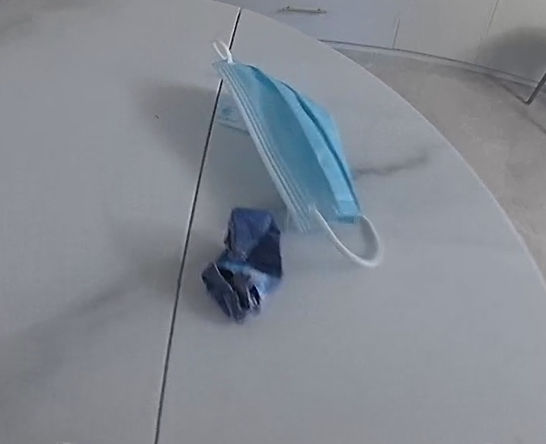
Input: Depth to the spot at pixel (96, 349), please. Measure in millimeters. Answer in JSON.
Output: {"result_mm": 223}
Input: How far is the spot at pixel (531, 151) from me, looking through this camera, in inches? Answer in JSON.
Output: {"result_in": 64.3}
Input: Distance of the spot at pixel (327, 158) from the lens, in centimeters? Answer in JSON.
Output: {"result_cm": 27.4}
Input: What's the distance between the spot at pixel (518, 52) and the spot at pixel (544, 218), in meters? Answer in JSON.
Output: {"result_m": 0.929}
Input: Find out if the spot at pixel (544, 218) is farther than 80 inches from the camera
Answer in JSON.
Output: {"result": false}
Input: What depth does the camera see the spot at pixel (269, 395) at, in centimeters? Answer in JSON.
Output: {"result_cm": 21.1}
